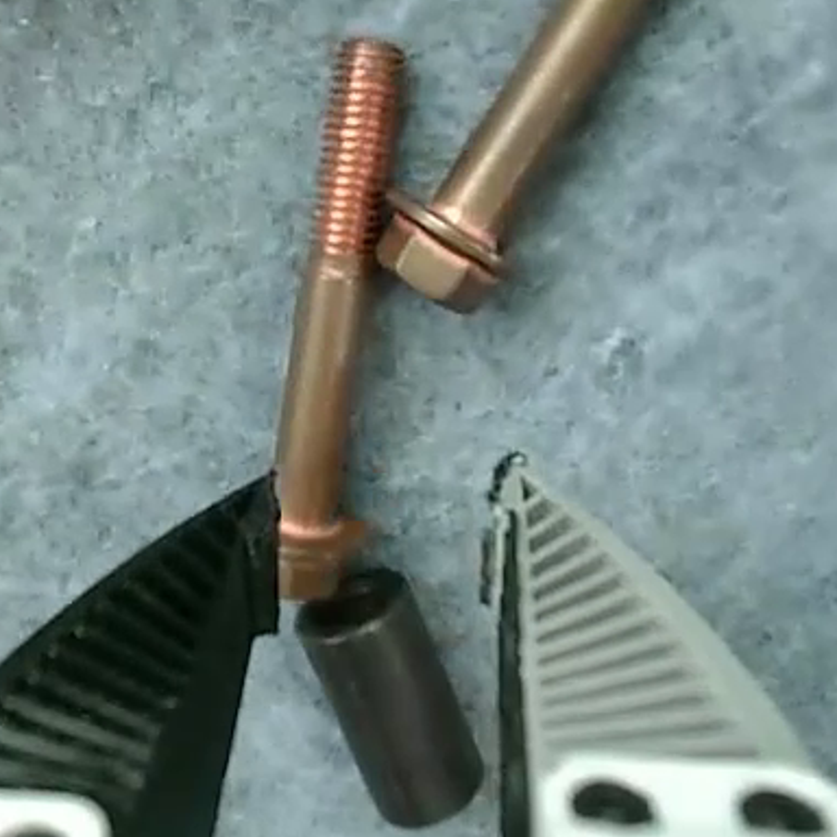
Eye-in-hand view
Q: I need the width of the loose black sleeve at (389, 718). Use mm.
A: My estimate is 17 millimetres.
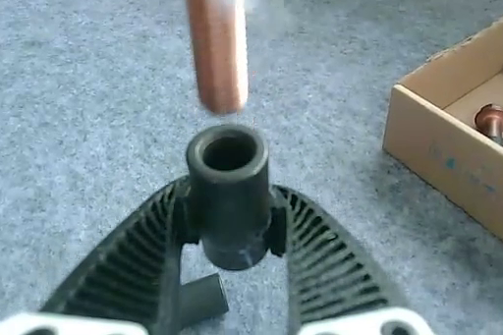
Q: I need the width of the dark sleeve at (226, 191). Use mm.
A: My estimate is 18 millimetres.
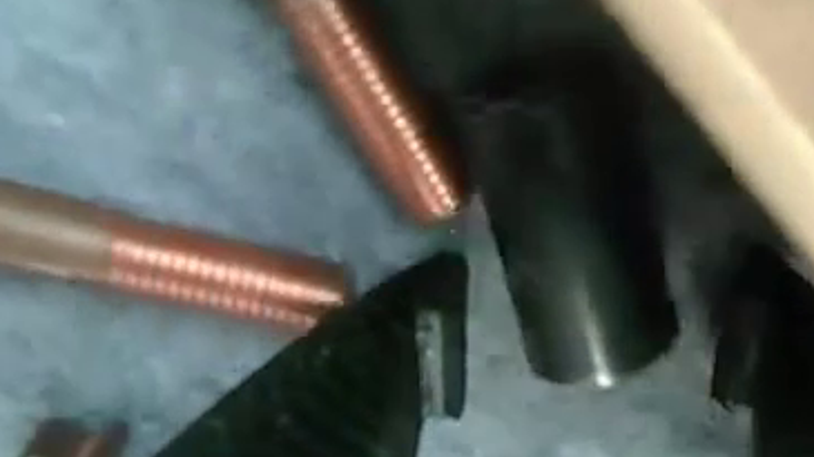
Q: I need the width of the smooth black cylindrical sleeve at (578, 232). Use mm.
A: My estimate is 18 millimetres.
